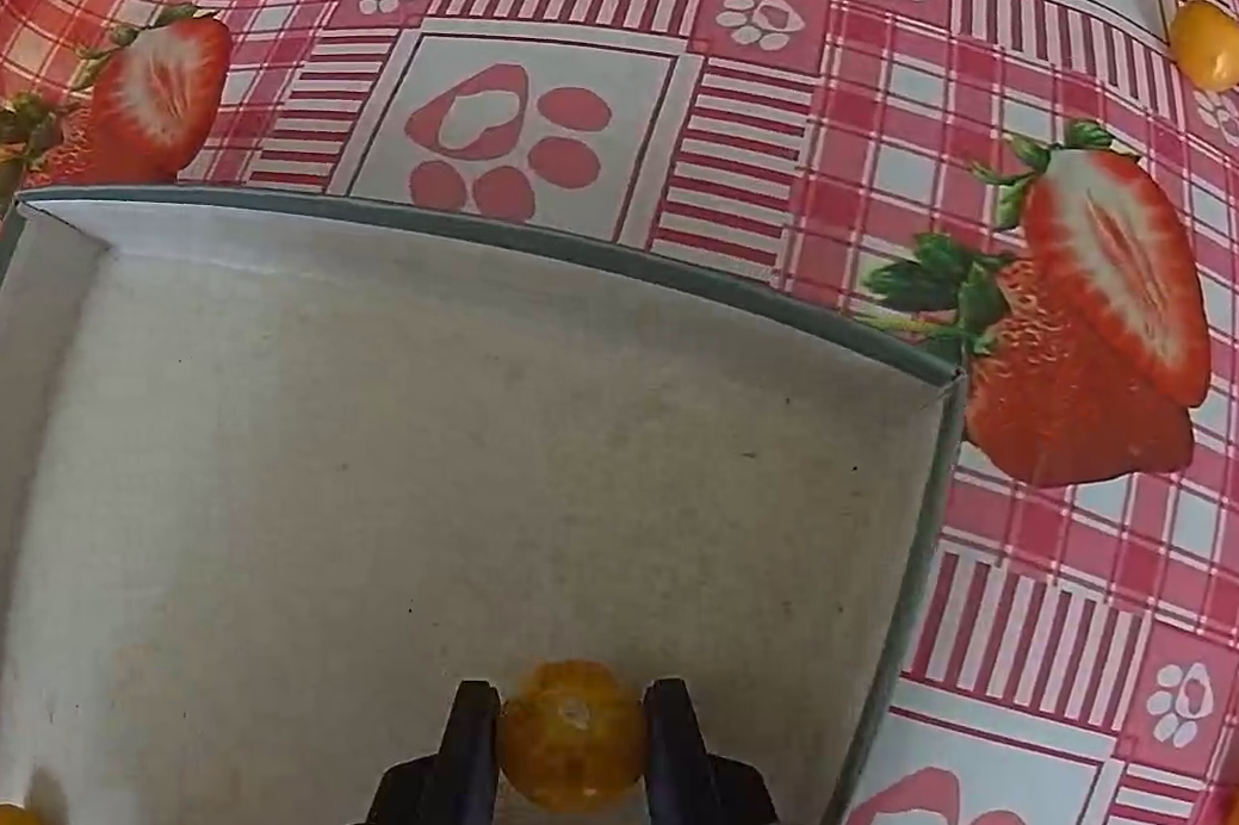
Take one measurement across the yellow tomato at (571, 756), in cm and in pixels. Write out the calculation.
Physical span ≈ 2.5 cm
Endpoints: (571, 659), (571, 813)
Span in the image = 813 − 659 = 154 px
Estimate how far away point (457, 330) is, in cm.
13.8
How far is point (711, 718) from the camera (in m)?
0.124
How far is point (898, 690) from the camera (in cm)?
12.1
